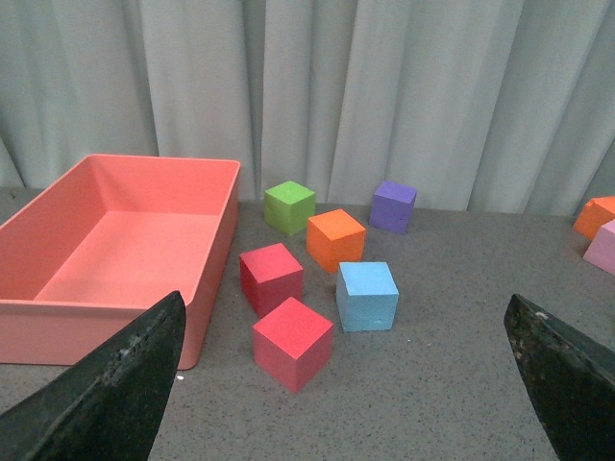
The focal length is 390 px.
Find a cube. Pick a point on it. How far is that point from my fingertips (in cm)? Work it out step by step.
Where the fingertips would meet: at (345, 305), depth ≈ 10.2 cm
Cube: at (293, 338), depth ≈ 37.5 cm
Forward = object depth − fingertip depth = 37.5 − 10.2 = 27.3 cm
Right of the fingertips ≈ -2.3 cm
Down from the fingertips ≈ 8.2 cm
Total distance = √(forward² + right² + down²) = √(27.3² + (-2.3)² + 8.2²) = 28.6 cm
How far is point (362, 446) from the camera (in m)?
0.347
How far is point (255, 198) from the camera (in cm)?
73.0
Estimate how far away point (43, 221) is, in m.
0.495
